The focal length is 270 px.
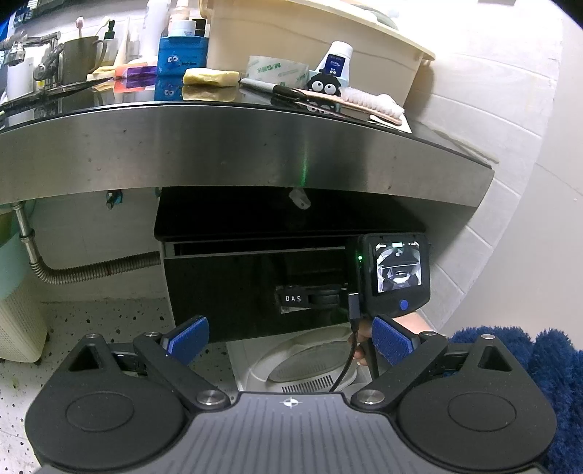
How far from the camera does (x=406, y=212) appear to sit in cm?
50.6

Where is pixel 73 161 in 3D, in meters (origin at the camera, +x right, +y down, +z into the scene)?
(-0.179, -0.076, 0.159)

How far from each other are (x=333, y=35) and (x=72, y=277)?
2.413 feet

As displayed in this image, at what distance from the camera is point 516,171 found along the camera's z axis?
0.29 meters

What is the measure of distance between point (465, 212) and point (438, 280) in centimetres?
14.3

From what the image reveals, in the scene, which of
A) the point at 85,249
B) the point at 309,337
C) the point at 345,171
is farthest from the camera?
the point at 85,249

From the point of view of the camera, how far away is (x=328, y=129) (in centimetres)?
22.0

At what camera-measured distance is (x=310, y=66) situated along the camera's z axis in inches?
14.06

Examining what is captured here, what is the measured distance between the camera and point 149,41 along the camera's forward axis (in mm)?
402

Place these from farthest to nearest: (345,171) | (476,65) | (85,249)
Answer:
(85,249)
(476,65)
(345,171)

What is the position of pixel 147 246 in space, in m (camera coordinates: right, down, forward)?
(-0.454, -0.024, 0.764)

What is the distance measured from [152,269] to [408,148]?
2.894ft

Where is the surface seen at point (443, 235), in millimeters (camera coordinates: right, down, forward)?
(283, -35, 451)

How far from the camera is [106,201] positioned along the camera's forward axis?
0.64 metres

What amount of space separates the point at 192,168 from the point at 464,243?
0.44 m

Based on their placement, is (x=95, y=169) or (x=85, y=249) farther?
(x=85, y=249)

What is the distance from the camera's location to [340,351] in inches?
23.30

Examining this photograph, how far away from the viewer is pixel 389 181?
0.28 m

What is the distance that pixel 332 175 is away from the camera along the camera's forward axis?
254mm

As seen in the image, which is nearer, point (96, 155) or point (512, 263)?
point (96, 155)

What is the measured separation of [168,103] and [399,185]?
0.25 meters

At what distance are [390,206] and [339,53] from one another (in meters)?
0.30
